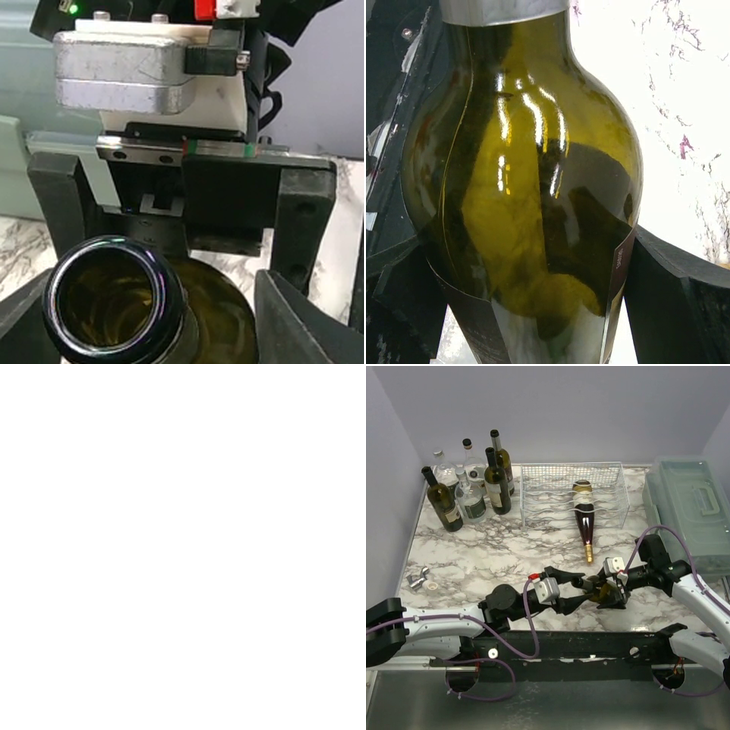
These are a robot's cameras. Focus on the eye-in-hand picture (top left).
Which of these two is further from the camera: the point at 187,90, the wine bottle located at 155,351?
the point at 187,90
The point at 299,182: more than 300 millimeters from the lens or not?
no
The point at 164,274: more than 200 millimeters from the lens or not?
no
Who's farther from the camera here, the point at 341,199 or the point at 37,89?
the point at 341,199
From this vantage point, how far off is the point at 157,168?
around 249 millimeters
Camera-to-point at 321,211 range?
around 200 millimeters
